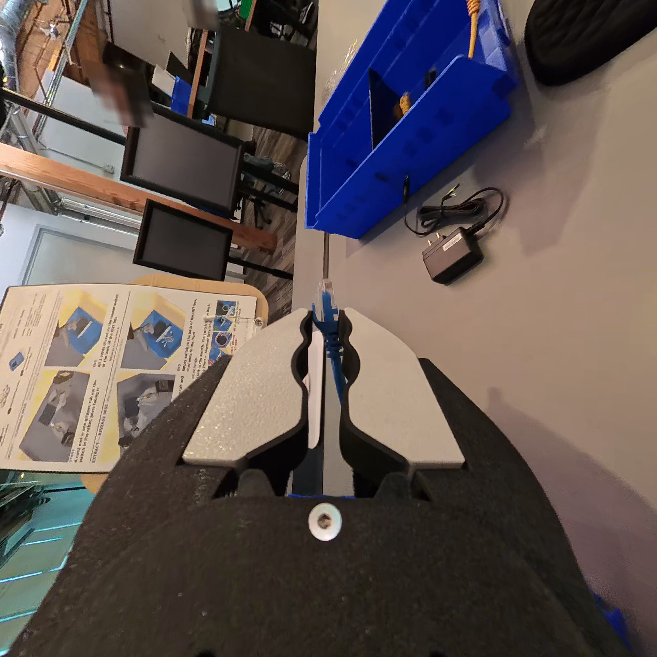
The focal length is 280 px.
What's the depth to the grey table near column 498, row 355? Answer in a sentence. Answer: The depth of the grey table near column 498, row 355 is 26.5 centimetres.
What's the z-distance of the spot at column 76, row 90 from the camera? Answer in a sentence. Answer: In this image, the depth of the spot at column 76, row 90 is roughly 423.3 centimetres.
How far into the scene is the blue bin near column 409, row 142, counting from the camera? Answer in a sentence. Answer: The camera sees the blue bin near column 409, row 142 at a depth of 31.3 centimetres.
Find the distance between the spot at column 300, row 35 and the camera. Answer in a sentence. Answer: From the lens, the spot at column 300, row 35 is about 372.4 centimetres away.
